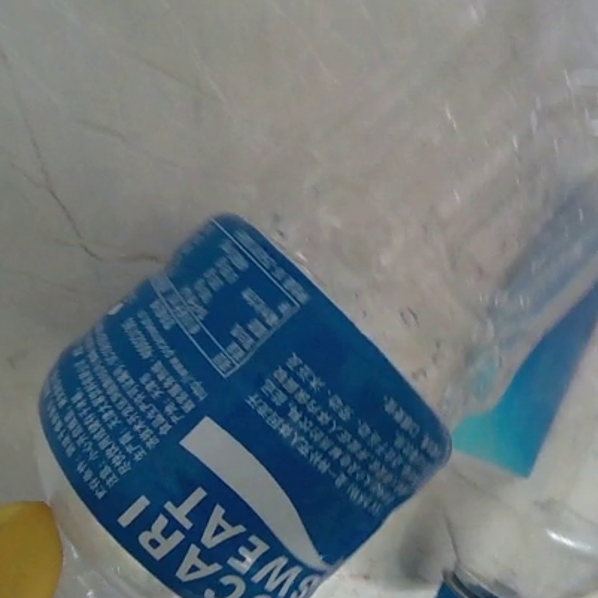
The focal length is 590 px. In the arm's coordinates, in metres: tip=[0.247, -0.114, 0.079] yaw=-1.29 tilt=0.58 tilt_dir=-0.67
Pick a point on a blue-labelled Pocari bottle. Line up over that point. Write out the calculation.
Blue-labelled Pocari bottle: at (242, 415)
Where the gripper would land: (342, 533)
Offset right in the picture ≈ -0.016 m
Offset up in the picture ≈ 0.022 m
Picture right, in the arm's axes = (cos(yaw), sin(yaw)) = (cos(-1.29), sin(-1.29)) = (0.277, -0.961)
Picture up, in the arm's axes = (-sin(yaw), cos(yaw)) = (0.961, 0.277)
Move = offset right × picture right + offset up × picture up = -0.016 × (0.277, -0.961) + 0.022 × (0.961, 0.277) = (0.017, 0.021) m
New position = tip + move = (0.247, -0.114) + (0.017, 0.021) = (0.264, -0.093) m
Length of the move = √(0.017² + 0.021²) = 0.027 m
Lined up before the move (within 0.02 m)? 0.027 ≥ 0.02, so no
